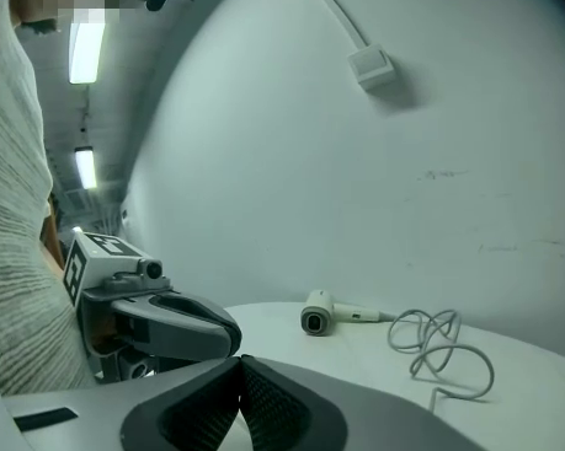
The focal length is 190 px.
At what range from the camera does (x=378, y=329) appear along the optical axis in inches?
13.96

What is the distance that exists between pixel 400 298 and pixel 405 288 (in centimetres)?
2.7

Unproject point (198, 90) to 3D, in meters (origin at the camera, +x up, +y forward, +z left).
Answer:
(0.688, 0.783, 0.372)

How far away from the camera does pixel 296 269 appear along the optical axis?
0.583m

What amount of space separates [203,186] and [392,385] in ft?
3.134

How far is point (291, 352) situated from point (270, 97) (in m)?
0.704

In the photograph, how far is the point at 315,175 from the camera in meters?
0.513

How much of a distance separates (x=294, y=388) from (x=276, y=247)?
567mm

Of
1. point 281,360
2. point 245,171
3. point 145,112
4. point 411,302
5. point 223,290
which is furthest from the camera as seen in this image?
point 145,112

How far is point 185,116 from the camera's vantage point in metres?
0.886

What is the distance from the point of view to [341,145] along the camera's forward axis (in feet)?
1.507

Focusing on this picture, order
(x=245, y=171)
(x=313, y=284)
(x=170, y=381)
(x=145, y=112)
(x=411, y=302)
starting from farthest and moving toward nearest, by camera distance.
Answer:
(x=145, y=112) → (x=245, y=171) → (x=313, y=284) → (x=411, y=302) → (x=170, y=381)

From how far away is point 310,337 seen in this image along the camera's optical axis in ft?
1.208

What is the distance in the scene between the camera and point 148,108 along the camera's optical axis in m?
1.235

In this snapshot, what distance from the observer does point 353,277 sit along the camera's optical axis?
47.2cm

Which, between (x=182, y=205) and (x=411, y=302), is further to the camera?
(x=182, y=205)

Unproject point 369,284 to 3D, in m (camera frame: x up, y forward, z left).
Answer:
(-0.140, 0.446, -0.225)

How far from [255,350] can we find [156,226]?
59.51 inches

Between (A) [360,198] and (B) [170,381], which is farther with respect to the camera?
(A) [360,198]

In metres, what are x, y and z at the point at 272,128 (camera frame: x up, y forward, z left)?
(0.306, 0.572, 0.022)

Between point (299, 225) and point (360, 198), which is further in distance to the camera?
point (299, 225)

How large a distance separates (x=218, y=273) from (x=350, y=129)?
0.801 m

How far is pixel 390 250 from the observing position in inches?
16.36
